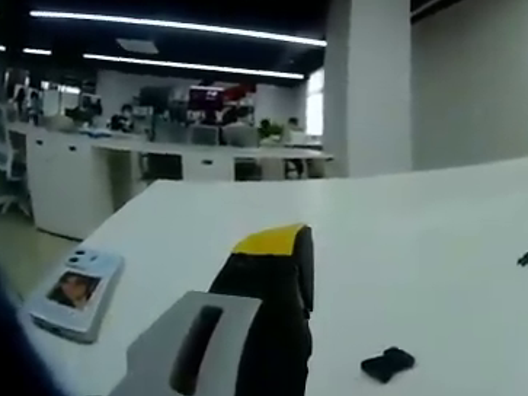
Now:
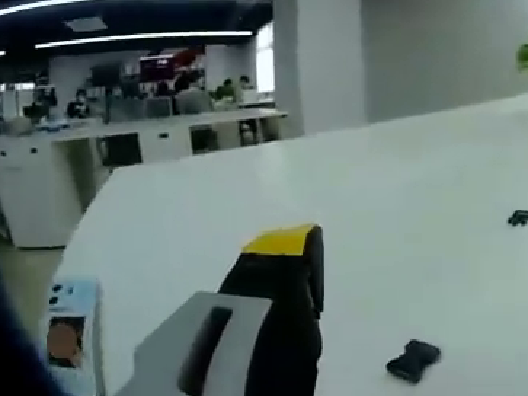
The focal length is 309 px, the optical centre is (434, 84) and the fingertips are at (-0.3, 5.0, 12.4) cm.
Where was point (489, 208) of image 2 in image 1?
[502, 249]
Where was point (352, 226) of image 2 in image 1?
[369, 253]
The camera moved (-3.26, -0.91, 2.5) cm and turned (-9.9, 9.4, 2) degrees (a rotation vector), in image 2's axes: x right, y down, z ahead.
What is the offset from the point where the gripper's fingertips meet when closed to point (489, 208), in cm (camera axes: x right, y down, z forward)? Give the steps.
Match in image 1: (502, 249)
Lens distortion: too large to triangulate
Depth ≈ 32.7 cm
Right of the camera ≈ 6.3 cm
Down from the camera ≈ 14.1 cm
Offset = (right, down, depth) − fingertips = (6.3, 14.1, 32.7) − (-0.3, 5.0, 12.4) = (6.6, 9.1, 20.3) cm
Between the fingers? no
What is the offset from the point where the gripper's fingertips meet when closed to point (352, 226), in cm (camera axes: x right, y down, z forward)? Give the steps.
Match in image 1: (369, 253)
Lens distortion: too large to triangulate
Depth ≈ 30.3 cm
Right of the camera ≈ -8.9 cm
Down from the camera ≈ 15.4 cm
Offset = (right, down, depth) − fingertips = (-8.9, 15.4, 30.3) − (-0.3, 5.0, 12.4) = (-8.6, 10.4, 17.9) cm
Between the fingers? no
